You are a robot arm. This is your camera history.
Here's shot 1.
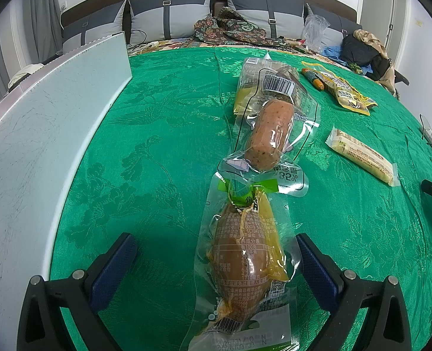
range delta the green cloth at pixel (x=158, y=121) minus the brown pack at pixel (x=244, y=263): 0.116 meters
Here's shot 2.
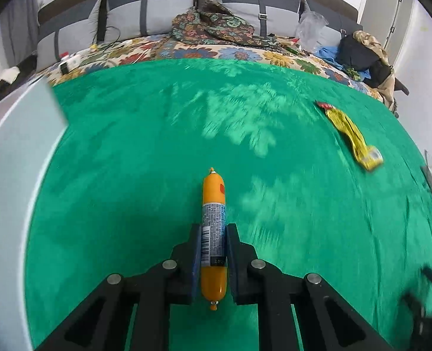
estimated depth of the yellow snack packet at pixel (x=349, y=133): 0.235 meters
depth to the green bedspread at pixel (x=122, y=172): 0.171 meters
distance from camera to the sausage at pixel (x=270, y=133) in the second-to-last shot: 0.133 meters
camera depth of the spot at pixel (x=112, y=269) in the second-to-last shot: 0.073 meters
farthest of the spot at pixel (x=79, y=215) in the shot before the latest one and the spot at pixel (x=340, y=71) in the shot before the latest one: the spot at pixel (x=340, y=71) in the shot before the latest one
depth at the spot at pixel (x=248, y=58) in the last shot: 0.600 meters
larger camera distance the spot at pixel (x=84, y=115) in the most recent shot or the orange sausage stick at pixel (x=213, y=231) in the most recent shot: the spot at pixel (x=84, y=115) in the most recent shot
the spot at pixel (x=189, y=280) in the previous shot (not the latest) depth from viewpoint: 0.096 meters
